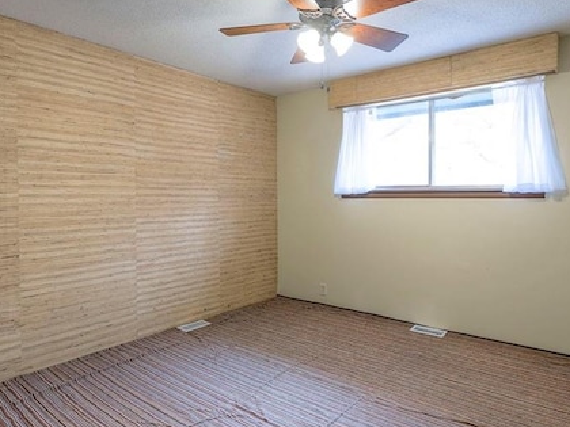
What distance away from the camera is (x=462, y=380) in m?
2.67

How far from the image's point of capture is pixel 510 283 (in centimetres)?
320

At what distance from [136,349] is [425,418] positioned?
2308 millimetres

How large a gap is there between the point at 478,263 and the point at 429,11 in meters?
2.11

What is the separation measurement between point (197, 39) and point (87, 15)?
2.50 feet

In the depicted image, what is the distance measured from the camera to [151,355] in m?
3.18

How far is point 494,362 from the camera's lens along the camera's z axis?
2.92 meters

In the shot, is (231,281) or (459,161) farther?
(231,281)

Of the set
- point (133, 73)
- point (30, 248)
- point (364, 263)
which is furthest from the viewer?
point (364, 263)

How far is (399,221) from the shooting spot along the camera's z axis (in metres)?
3.82

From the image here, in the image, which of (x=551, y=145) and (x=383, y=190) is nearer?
(x=551, y=145)

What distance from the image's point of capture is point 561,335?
2.99 m

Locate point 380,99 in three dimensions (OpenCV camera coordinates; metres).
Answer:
(0.95, -1.14, 3.77)

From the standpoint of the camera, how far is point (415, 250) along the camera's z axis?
3732 mm

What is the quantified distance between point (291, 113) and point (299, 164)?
648mm

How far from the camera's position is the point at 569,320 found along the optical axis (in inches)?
116

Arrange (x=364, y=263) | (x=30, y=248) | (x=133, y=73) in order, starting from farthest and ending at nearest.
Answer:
(x=364, y=263) → (x=133, y=73) → (x=30, y=248)

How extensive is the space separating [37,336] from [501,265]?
12.1 feet

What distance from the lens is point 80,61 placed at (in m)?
3.06

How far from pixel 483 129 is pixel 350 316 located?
7.32 ft

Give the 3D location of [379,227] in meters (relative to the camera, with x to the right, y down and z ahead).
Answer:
(0.98, 0.14, 3.98)

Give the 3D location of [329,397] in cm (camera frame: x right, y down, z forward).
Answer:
(29, 117, 250)

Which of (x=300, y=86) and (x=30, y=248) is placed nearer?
(x=30, y=248)
